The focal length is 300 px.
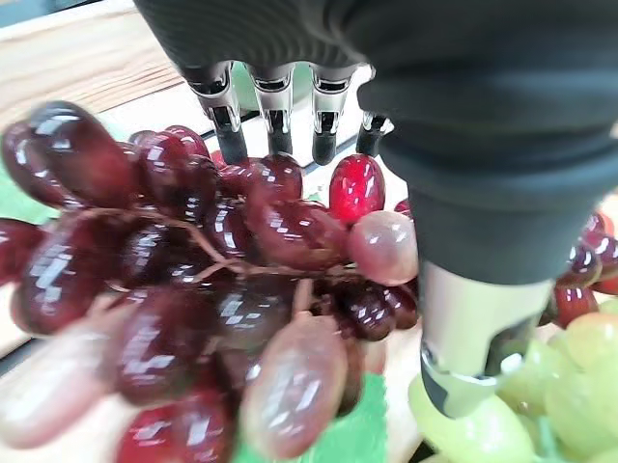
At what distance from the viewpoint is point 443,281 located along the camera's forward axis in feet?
0.222

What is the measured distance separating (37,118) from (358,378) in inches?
4.92

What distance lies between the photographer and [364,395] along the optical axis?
0.465ft

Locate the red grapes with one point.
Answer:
(211, 270)

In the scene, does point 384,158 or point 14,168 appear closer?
point 384,158

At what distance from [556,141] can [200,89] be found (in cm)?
11.3

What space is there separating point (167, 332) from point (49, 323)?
37 millimetres

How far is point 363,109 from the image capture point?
2.51 inches

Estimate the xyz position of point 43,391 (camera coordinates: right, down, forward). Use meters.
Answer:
(-0.065, 0.034, 0.071)

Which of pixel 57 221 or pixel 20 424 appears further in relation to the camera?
pixel 57 221

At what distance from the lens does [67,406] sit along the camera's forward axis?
0.072m

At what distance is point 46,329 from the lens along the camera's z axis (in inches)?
3.51

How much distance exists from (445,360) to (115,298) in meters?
0.103

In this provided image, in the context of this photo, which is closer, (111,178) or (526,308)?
(526,308)

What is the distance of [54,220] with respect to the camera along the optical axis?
99 mm

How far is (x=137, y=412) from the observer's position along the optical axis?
99 mm

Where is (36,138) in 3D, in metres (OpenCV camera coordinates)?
(-0.080, -0.032, 0.086)

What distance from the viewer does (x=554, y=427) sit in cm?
11.0
